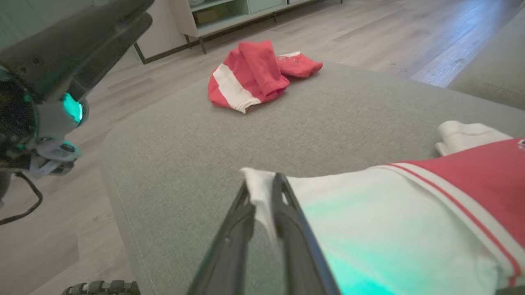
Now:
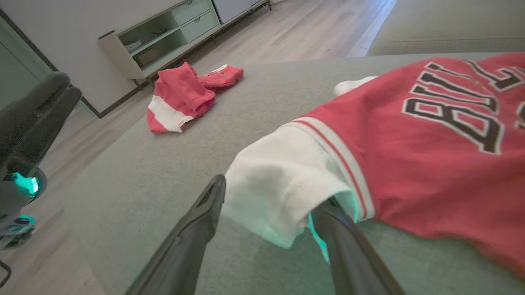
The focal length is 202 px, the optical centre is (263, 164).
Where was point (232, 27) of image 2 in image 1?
[297, 9]
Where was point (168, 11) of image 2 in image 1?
out of view
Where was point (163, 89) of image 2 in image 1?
[235, 60]
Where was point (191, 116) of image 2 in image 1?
[259, 100]
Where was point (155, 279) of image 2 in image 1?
on the gripper
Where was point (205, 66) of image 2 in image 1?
[259, 42]
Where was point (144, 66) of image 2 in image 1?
[200, 25]
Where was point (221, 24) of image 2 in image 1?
[288, 4]
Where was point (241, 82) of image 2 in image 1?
[315, 77]
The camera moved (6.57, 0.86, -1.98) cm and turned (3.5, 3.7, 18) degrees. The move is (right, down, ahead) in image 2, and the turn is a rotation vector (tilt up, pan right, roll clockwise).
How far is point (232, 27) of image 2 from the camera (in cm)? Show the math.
In image 1: (297, 9)
Lens distortion: small
Without the rotation = (297, 9) rotated by (-3.5, -3.7, -18) degrees = (237, 27)
Disparity in x = 237 - 232 = 5 px, too small to triangulate
Estimated depth ~ 257.1 cm
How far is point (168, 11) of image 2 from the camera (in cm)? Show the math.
In image 1: out of view, so can't triangulate
Estimated depth ~ 169.7 cm
